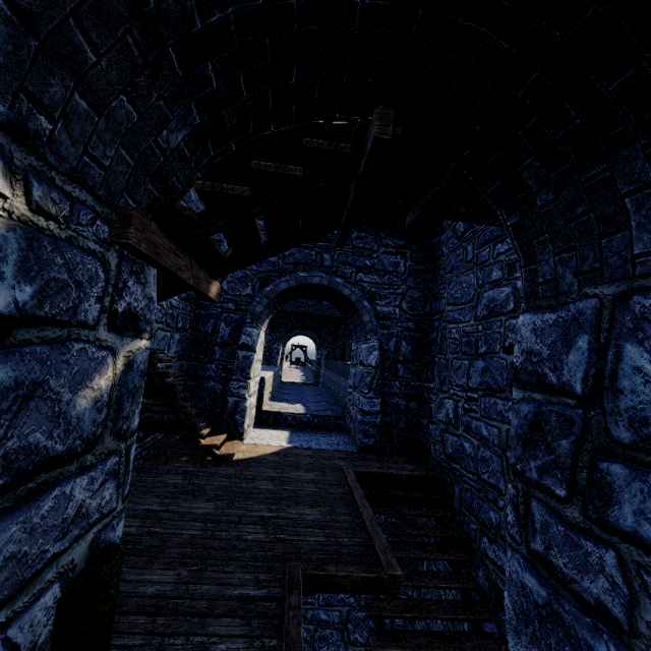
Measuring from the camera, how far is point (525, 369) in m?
2.46

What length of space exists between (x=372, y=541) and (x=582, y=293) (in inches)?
142

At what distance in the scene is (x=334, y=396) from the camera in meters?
13.9

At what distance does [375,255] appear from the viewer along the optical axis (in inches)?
343

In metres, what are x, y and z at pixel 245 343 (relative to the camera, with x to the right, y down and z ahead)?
(-1.95, 0.43, 7.94)

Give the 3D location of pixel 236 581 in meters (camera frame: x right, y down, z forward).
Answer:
(-0.86, 2.48, 3.16)

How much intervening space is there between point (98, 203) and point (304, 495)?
501 cm

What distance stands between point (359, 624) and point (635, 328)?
9.46 meters

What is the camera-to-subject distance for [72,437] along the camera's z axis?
1608 mm

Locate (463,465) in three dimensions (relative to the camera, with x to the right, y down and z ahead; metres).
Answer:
(2.61, 2.65, 6.16)

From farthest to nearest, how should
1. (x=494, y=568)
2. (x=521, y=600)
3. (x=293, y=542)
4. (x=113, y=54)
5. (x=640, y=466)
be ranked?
(x=494, y=568) > (x=293, y=542) > (x=521, y=600) > (x=640, y=466) > (x=113, y=54)

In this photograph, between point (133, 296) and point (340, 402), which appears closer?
point (133, 296)

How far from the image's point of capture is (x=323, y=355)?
2072cm

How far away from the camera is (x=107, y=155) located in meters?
1.59

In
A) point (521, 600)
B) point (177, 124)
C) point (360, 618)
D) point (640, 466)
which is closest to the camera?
point (640, 466)

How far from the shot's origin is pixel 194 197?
7391mm

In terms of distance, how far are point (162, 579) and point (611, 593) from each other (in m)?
3.49

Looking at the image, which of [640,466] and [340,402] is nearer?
[640,466]

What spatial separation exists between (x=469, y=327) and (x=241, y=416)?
5476 millimetres

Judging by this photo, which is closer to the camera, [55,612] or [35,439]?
[35,439]

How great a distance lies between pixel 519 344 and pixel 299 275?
20.9 ft

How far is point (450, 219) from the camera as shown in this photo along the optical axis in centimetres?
467

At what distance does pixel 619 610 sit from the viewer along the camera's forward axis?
5.31 feet
